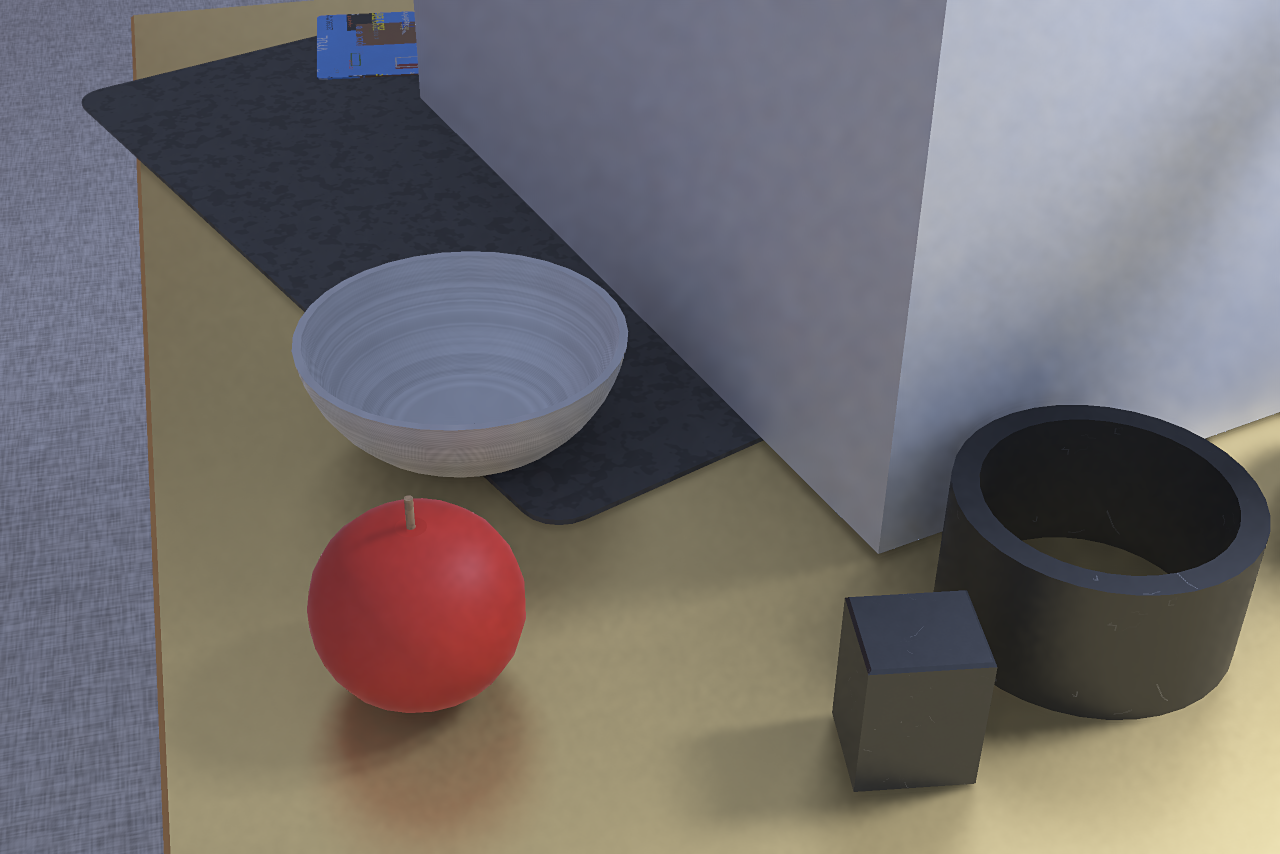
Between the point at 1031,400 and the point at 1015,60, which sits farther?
the point at 1031,400

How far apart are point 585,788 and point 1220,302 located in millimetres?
272

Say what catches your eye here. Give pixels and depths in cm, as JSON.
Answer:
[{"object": "block", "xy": [912, 690], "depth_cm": 43.5}]

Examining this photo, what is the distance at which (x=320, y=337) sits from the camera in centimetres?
58.1

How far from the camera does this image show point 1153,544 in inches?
21.08

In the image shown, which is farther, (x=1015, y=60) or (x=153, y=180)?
(x=153, y=180)

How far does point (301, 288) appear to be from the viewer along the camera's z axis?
0.671m

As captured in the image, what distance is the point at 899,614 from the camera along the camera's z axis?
0.448 m

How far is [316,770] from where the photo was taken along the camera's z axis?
0.461 meters

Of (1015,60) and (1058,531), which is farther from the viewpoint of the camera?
(1058,531)

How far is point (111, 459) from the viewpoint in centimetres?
189.1

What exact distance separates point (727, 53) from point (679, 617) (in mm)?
184

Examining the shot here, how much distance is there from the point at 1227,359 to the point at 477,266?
270mm

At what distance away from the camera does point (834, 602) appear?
1.711 ft

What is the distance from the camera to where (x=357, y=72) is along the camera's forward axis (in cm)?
84.7

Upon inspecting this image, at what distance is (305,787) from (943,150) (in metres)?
0.250

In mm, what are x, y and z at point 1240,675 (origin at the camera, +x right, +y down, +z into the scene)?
(181, 75, 497)

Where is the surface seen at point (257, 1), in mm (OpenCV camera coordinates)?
(-708, -787, 3050)
